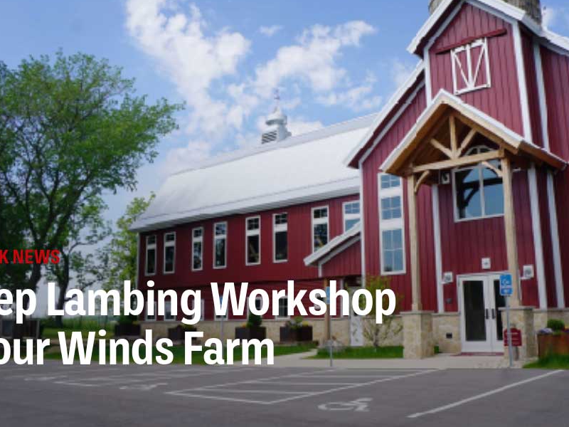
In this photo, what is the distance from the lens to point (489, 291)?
18.0m

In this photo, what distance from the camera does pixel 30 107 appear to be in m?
33.1

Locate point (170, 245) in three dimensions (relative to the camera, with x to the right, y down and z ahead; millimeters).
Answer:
(-6572, 1845, 35356)

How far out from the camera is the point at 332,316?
24.5m

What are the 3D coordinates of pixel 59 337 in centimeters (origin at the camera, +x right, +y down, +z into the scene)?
(-1178, 655, 3266)

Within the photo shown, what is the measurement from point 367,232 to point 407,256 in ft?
6.81

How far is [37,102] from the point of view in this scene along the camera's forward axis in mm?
33294

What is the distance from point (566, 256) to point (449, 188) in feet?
14.1

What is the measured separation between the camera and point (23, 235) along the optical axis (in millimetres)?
37199

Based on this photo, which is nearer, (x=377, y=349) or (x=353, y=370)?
(x=353, y=370)

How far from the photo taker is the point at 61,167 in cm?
3275

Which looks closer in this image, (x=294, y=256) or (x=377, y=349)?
(x=377, y=349)

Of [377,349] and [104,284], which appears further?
[104,284]

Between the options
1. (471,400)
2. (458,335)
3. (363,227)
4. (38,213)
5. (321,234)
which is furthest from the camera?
(38,213)

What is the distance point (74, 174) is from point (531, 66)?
971 inches

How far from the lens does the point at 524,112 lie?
17.9 metres

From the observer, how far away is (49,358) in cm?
2686

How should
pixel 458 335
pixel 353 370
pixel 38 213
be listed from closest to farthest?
pixel 353 370 < pixel 458 335 < pixel 38 213

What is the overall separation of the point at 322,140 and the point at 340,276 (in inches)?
453

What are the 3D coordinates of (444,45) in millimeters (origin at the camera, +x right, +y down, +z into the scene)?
(5619, -5899, 20207)

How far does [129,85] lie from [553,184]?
26410mm

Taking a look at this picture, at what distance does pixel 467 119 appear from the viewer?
16722 mm

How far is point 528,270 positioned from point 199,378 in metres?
9.82
